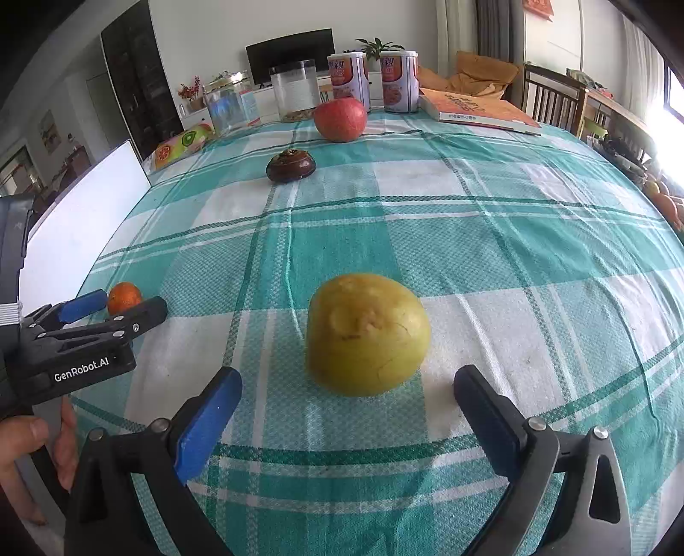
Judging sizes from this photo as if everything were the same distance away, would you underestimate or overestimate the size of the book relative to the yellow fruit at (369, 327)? Underestimate.
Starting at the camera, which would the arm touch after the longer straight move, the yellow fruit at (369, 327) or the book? The book.
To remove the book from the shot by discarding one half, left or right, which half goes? Right.
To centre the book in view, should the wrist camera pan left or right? Right.
